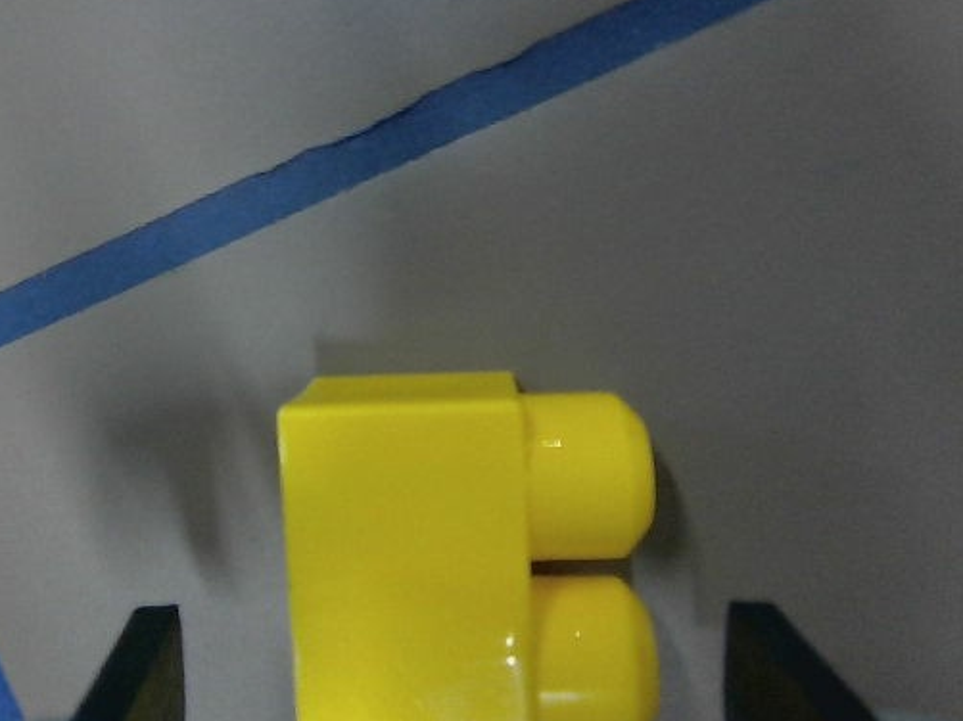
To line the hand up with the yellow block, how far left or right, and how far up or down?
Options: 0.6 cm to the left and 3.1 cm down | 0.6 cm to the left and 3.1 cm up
0.6 cm to the left and 3.1 cm up

